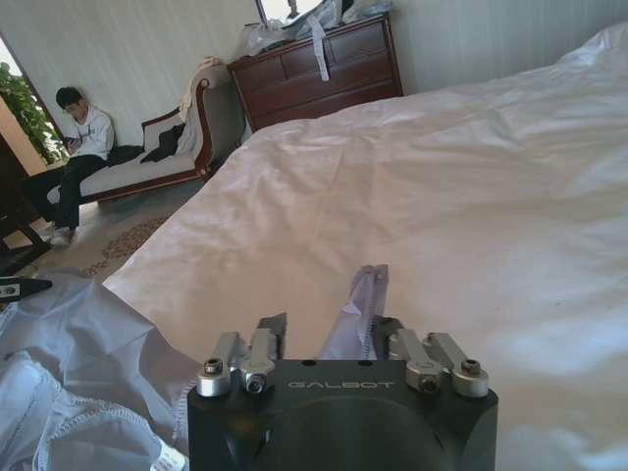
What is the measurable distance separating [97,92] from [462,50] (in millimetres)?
3262

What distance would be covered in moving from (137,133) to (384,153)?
11.589ft

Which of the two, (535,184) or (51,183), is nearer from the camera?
(535,184)

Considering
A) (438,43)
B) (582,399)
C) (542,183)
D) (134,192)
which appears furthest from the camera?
(134,192)

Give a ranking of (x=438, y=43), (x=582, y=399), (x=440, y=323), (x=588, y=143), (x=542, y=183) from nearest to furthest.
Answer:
(x=582, y=399) → (x=440, y=323) → (x=542, y=183) → (x=588, y=143) → (x=438, y=43)

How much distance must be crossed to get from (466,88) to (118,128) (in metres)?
3.560

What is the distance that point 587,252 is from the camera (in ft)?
1.304

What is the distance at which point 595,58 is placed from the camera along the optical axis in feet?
3.641

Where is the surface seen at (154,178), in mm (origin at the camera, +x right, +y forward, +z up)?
(-1252, 3089, 484)

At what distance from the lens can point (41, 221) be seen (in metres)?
3.769

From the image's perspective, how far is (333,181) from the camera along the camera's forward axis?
2.608 feet

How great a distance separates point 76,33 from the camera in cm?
337.5

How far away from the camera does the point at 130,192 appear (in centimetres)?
322.5

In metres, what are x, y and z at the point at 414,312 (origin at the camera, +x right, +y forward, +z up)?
(0.111, 0.406, -0.079)

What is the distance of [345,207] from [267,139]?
0.751 m

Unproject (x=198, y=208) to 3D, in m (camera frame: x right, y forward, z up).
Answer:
(-0.256, 0.884, 0.068)

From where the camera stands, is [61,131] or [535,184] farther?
[61,131]

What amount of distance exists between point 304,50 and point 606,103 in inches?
88.23

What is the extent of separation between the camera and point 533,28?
2.753 metres

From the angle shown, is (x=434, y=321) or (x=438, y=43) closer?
(x=434, y=321)

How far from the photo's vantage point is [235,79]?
282.8 centimetres

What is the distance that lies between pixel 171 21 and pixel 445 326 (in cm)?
361.9

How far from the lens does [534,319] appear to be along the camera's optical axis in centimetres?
35.2
